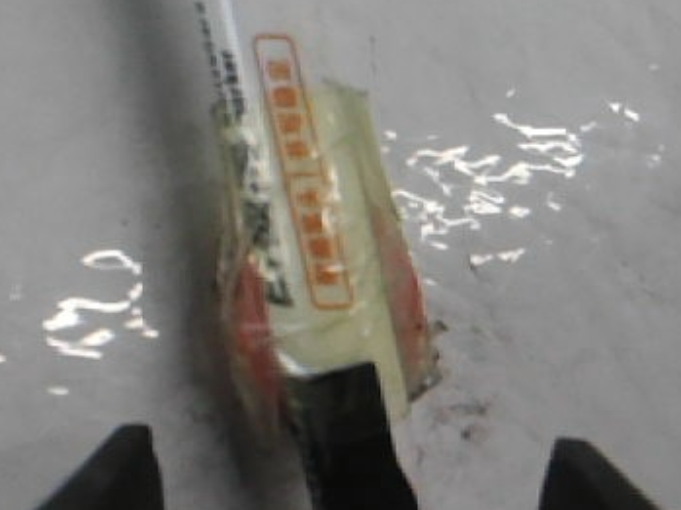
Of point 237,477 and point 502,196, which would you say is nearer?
point 237,477

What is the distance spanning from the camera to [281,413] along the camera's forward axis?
0.123m

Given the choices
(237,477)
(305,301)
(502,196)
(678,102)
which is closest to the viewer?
(305,301)

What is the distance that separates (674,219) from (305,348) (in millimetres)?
105

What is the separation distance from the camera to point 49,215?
12.9 centimetres

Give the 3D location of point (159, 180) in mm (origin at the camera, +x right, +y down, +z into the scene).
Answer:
(-26, -11, 137)

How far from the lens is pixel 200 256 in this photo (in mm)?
139

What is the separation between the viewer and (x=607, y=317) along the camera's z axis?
0.597 ft

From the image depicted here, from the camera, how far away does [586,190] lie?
0.593ft

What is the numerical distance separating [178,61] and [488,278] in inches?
2.57

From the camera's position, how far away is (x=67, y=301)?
0.129 meters

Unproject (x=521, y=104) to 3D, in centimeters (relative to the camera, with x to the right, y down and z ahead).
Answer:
(3.3, -2.7, 17.4)

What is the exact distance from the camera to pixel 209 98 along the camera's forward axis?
14.1 cm

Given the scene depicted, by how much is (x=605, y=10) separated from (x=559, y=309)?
6.0cm

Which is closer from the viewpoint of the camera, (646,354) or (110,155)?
(110,155)

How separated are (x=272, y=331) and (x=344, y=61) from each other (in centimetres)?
5.4

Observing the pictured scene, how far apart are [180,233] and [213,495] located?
3.8 cm

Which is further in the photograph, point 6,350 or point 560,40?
point 560,40

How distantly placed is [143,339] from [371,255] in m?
0.036

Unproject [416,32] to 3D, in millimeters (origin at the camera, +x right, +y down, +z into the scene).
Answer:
(13, -38, 162)

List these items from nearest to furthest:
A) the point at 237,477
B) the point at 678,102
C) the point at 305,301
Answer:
the point at 305,301
the point at 237,477
the point at 678,102

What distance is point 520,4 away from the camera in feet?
0.573

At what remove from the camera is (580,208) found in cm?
18.0
